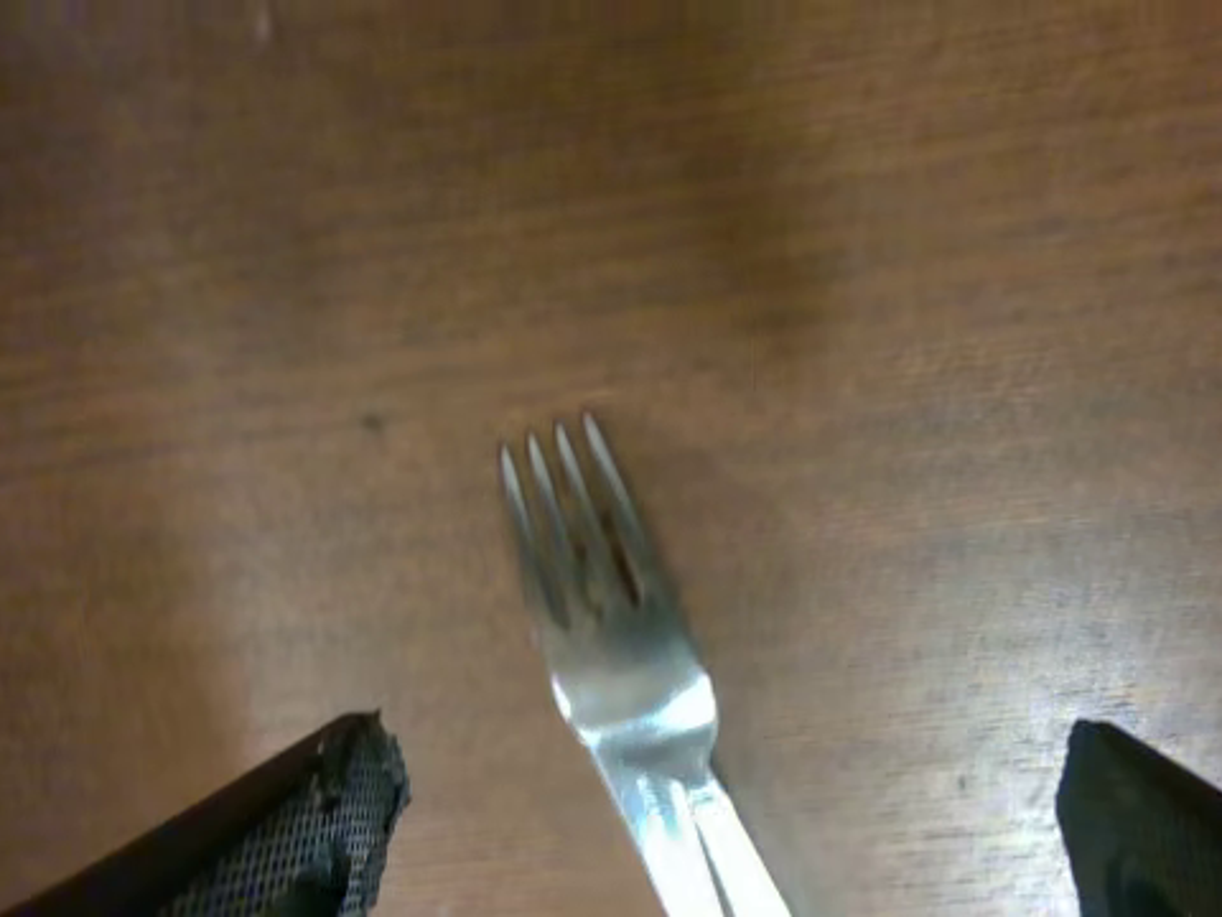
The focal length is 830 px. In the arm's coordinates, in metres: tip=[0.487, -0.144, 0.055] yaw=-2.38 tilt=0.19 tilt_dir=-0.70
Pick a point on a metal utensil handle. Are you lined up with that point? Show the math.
Metal utensil handle: at (742, 874)
Going straight down, the gripper lands at: (728, 562)
Gap right in the image ≈ 0.003 m
Gap up in the image ≈ -0.071 m
Image right, in the arm's axes = (cos(yaw), sin(yaw)) = (cos(-2.38), sin(-2.38)) = (-0.724, -0.690)
Image up, in the arm's axes = (-sin(yaw), cos(yaw)) = (0.690, -0.724)
Move = gap right × image right + gap up × image up = 0.003 × (-0.724, -0.690) + (-0.071) × (0.690, -0.724) = (-0.051, 0.049) m
Target = tip + move = (0.487, -0.144) + (-0.051, 0.049) = (0.436, -0.095) m
Length of the move = √((-0.051)² + 0.049²) = 0.071 m
Lined up (within 0.02 m)? 0.071 ≥ 0.02, so no
